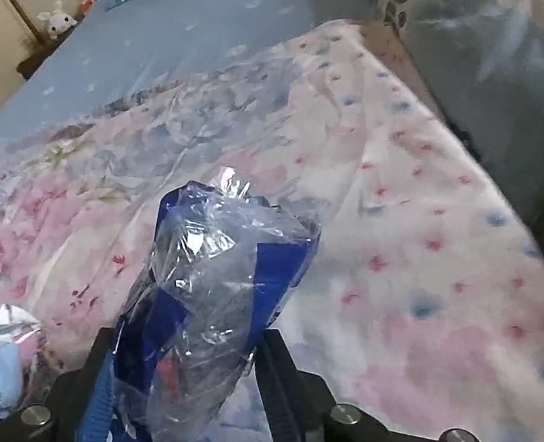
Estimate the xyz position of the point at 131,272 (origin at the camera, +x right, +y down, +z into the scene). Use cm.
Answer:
(-8.2, 3.0, 22.5)

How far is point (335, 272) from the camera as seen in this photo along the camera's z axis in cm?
17.8

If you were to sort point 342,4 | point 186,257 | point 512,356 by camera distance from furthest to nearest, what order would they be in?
point 342,4, point 512,356, point 186,257

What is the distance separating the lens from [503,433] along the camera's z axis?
0.352ft

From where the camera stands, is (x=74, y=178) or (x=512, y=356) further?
(x=74, y=178)

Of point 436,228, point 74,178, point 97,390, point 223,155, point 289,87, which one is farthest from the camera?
point 74,178

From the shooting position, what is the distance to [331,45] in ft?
1.100

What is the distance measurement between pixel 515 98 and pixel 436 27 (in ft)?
0.303

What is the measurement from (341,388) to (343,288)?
0.147 ft

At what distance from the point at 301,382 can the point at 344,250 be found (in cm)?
10.4

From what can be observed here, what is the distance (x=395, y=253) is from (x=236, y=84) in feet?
0.765

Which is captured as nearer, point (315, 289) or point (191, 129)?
point (315, 289)

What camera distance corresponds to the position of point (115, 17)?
1.337 m

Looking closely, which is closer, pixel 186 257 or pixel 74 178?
pixel 186 257

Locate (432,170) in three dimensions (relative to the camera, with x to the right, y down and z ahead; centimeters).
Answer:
(8.5, -2.6, 19.8)

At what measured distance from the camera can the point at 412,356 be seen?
0.141 meters

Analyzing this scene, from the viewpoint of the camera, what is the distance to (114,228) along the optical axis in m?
0.262

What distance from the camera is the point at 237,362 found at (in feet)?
0.340

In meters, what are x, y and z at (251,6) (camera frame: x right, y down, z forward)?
(-0.025, -0.473, 0.806)

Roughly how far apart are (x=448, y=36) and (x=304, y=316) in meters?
0.252

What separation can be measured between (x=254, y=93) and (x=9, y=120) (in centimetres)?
91.3

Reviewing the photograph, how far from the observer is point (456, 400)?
123mm

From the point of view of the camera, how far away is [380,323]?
0.154m
